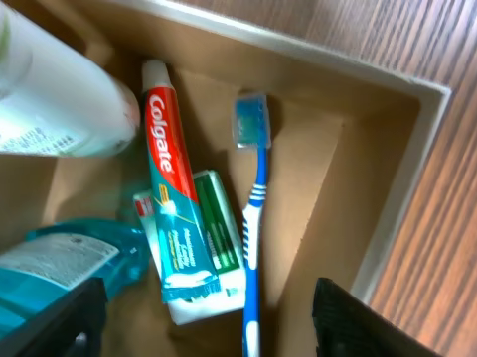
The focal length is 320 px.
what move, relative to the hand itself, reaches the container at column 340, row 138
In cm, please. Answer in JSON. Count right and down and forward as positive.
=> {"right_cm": 8, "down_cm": 0, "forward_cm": 13}
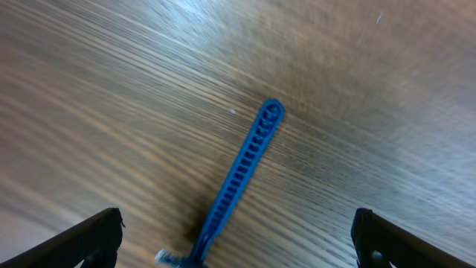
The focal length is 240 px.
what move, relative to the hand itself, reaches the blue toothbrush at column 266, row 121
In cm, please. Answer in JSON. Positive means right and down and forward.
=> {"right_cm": 2, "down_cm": -2, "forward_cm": 4}
